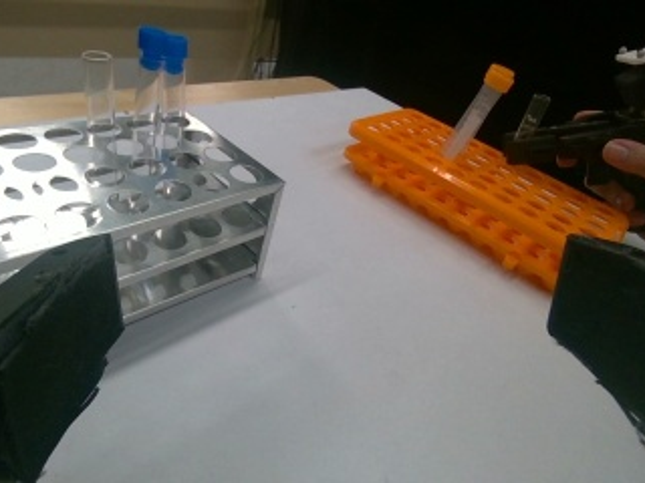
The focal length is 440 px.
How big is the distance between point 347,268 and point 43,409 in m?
0.269

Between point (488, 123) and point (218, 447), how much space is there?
1186 millimetres

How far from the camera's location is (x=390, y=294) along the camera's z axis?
0.315m

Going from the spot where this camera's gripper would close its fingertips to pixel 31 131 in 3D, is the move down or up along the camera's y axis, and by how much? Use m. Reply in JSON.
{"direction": "up", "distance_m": 0.060}

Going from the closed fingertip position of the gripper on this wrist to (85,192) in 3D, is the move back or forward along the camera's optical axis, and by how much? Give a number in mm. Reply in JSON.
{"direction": "forward", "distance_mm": 81}

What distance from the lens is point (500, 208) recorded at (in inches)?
14.31

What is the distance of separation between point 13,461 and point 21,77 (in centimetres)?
166.2

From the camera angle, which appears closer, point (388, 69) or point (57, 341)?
point (57, 341)

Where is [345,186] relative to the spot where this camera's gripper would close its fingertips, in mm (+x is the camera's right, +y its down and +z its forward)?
(21, -55, 313)

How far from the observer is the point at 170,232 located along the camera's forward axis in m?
0.226

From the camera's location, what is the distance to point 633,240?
48.2 cm

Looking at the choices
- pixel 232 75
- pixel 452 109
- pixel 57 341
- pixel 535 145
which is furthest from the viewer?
pixel 232 75

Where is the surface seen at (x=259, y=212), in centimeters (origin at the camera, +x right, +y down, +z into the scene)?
(-3.9, -1.8, 26.3)

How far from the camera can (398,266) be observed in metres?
0.344

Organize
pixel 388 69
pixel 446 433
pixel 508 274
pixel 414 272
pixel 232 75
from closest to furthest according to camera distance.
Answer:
pixel 446 433 < pixel 414 272 < pixel 508 274 < pixel 388 69 < pixel 232 75

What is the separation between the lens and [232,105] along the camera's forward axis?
50.8cm

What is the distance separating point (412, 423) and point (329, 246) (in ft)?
0.479

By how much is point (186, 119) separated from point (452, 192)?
22.7 centimetres

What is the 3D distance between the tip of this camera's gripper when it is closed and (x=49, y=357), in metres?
0.066

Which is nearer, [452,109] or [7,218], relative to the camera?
[7,218]

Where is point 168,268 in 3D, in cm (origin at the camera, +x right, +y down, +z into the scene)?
(-7.9, 1.4, 21.8)

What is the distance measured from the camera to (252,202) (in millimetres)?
265

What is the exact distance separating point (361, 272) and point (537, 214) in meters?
0.157

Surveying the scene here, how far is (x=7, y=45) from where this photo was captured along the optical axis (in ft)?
4.090

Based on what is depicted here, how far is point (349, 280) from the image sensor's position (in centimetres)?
31.4

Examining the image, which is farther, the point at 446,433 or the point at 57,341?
the point at 446,433

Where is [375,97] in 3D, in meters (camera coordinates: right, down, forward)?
(0.080, -0.219, 0.673)
